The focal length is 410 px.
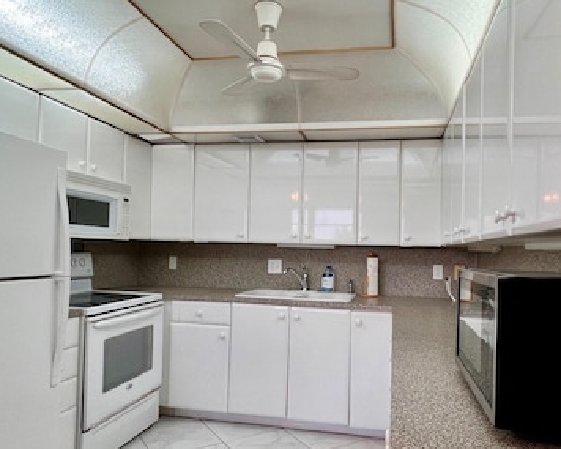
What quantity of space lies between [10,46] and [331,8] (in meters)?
1.48

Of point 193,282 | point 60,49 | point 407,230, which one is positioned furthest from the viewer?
point 193,282

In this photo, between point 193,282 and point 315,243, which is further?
point 193,282

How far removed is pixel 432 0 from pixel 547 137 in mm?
1253

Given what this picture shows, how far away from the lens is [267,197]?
3.15 m

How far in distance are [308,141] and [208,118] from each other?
0.71 metres

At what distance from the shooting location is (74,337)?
2310mm

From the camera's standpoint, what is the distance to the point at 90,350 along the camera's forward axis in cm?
235

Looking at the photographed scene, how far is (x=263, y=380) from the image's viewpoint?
110 inches

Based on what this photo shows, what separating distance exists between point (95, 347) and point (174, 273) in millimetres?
1295

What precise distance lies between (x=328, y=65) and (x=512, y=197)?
1841 millimetres

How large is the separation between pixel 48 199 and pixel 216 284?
5.94ft

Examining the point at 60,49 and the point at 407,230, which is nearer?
the point at 60,49

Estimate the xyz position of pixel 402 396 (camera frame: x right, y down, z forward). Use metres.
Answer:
(0.32, 0.44, 0.99)

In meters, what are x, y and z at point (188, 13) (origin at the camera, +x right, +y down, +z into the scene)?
(-0.45, -1.10, 2.30)

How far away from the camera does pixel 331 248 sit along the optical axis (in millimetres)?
3238

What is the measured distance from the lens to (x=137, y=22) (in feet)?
7.91

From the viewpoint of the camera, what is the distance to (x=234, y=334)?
289 cm

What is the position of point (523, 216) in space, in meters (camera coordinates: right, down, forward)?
(0.63, -0.02, 0.96)

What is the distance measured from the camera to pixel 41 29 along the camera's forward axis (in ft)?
7.04

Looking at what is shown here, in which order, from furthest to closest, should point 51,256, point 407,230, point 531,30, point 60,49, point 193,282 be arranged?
point 193,282 > point 407,230 > point 60,49 > point 51,256 > point 531,30

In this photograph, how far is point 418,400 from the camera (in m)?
0.95

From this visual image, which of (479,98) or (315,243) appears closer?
(479,98)
